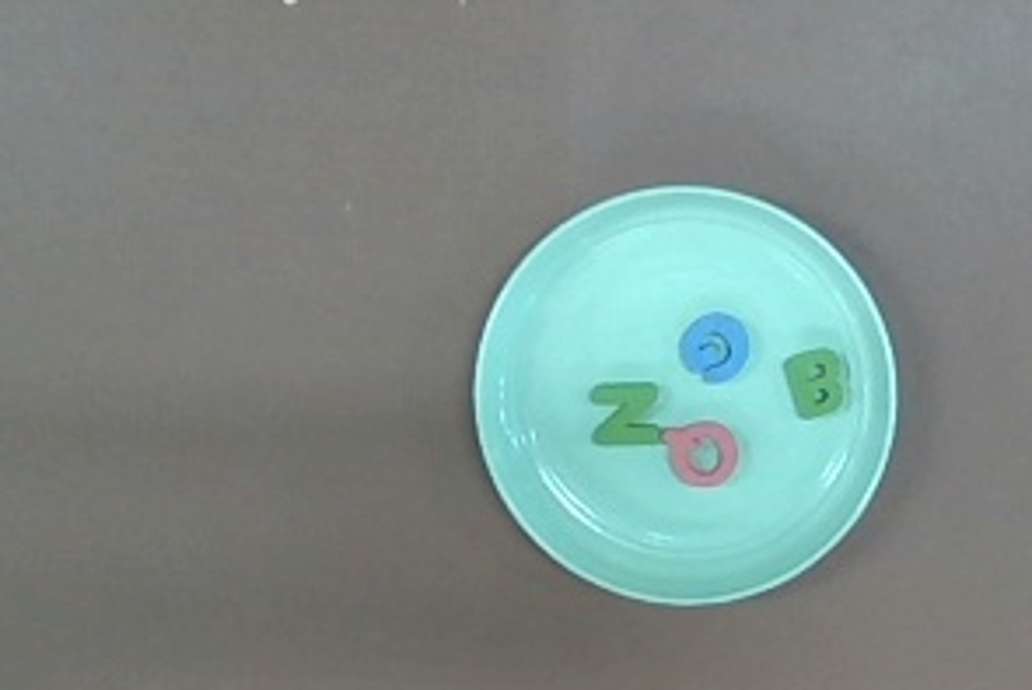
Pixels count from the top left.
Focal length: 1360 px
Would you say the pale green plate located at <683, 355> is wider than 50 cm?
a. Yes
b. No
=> b
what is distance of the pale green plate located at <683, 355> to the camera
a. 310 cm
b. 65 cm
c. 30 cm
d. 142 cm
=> b
